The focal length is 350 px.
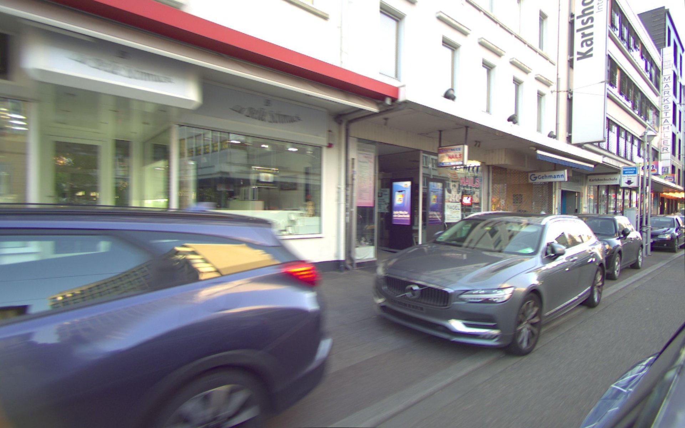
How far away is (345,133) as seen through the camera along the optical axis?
307 inches

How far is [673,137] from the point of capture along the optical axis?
32.8 meters

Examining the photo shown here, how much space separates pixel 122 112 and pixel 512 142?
10181 millimetres

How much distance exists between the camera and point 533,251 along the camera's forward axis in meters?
4.31

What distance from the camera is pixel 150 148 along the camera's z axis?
7540 mm

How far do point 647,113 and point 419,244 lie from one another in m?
34.1

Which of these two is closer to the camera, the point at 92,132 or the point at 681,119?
the point at 92,132

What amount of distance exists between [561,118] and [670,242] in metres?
6.40

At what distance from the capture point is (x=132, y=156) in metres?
7.16

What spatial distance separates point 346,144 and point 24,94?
536cm

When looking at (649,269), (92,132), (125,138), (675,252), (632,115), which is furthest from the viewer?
(632,115)

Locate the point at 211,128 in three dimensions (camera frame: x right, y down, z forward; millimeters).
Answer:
(-2144, -1335, 6008)

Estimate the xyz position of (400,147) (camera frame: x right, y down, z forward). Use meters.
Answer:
(1.75, -1.67, 9.89)

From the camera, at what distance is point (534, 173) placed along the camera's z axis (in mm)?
13589

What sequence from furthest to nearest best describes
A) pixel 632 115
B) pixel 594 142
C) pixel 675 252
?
pixel 632 115 → pixel 594 142 → pixel 675 252

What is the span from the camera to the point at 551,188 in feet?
52.6

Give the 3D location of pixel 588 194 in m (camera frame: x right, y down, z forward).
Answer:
(13.38, -0.79, 18.95)

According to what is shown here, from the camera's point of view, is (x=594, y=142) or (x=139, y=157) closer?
(x=139, y=157)

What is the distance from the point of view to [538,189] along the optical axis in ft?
47.3

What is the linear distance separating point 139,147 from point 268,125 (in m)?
3.03

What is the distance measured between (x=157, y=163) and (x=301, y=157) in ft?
31.4

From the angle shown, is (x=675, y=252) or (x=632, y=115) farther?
(x=632, y=115)

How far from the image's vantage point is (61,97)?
14.8ft
